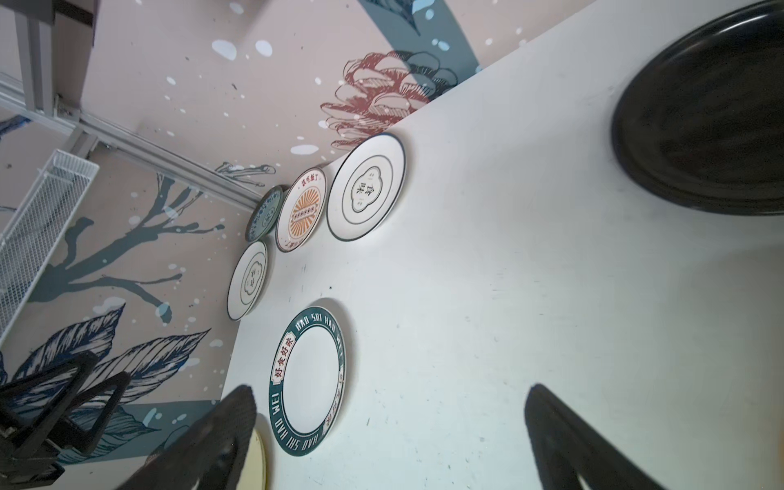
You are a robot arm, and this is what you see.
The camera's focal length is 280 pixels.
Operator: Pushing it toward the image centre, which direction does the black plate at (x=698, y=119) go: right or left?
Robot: left
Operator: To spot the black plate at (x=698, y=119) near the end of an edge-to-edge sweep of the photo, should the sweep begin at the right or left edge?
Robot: left
